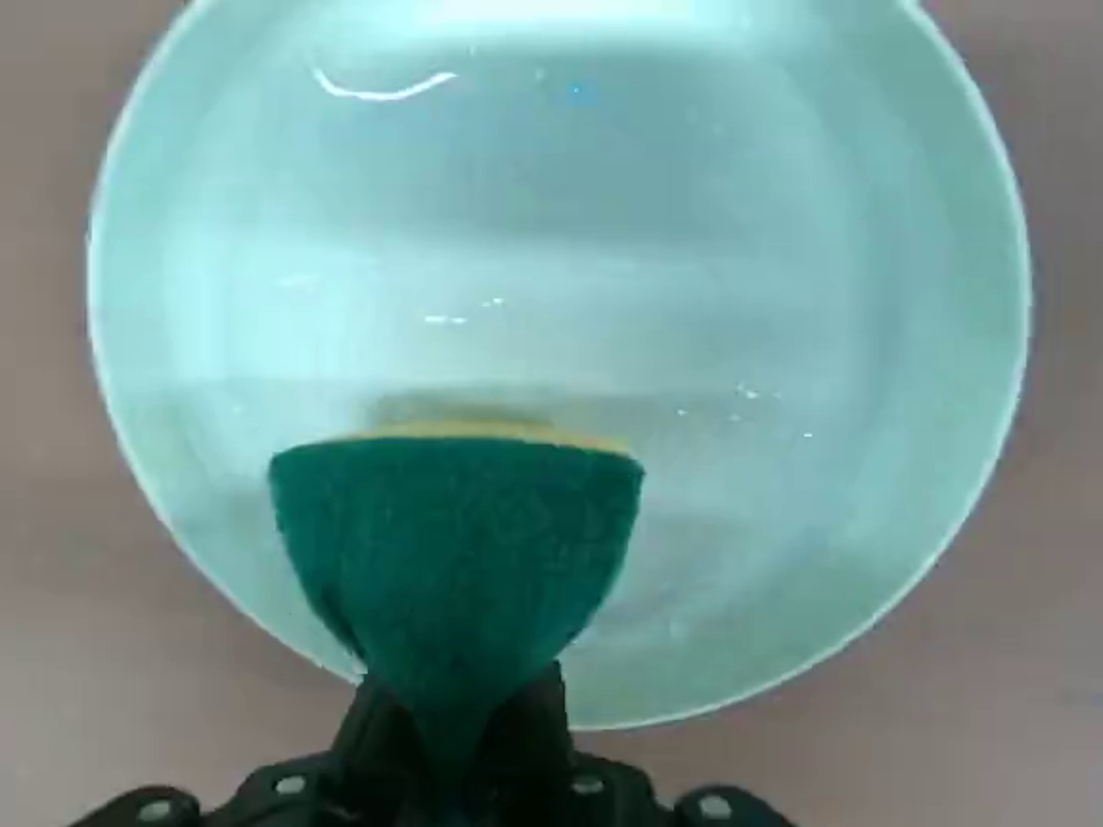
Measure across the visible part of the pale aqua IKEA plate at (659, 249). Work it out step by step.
True span ≈ 18.3 cm
Edges: (96, 364), (1025, 364)
Apparent span = 1025 − 96 = 929 px
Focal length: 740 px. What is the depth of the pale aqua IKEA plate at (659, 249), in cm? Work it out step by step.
Depth = focal length × true span / apparent span = 740 × 18.3 / 929 = 14.6 cm
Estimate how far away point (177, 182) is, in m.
0.145
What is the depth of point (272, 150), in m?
0.146
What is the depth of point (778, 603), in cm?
18.1
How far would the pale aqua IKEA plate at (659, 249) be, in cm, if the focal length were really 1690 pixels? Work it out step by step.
Depth = focal length × true span / apparent span = 1690 × 18.3 / 929 = 33.3 cm
